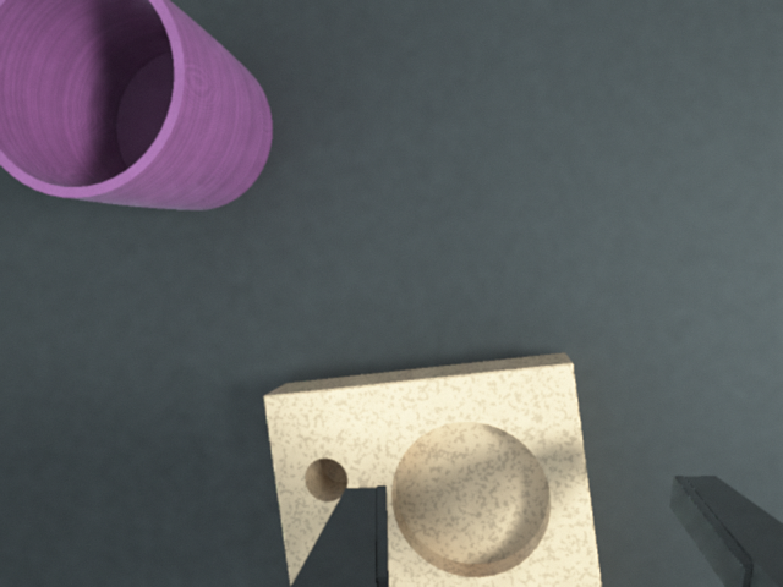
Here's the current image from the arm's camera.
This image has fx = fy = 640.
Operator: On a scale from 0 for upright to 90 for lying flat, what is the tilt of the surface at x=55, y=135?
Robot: 2°
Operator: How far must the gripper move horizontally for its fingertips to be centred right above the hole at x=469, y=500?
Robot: 19 millimeters
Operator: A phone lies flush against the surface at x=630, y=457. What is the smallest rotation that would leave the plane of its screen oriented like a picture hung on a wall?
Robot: 90°
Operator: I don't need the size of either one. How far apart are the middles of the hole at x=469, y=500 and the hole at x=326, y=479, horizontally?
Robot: 39 millimeters
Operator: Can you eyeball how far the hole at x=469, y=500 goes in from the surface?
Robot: 8 millimeters
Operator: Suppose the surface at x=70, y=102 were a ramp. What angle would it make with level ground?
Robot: 88°
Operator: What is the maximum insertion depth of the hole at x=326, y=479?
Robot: 16 millimeters
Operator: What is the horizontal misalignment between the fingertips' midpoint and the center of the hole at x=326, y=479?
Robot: 54 millimeters
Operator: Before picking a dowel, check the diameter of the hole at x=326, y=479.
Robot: 12 millimeters
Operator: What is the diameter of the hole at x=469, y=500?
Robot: 42 millimeters
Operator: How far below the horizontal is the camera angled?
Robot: 80°
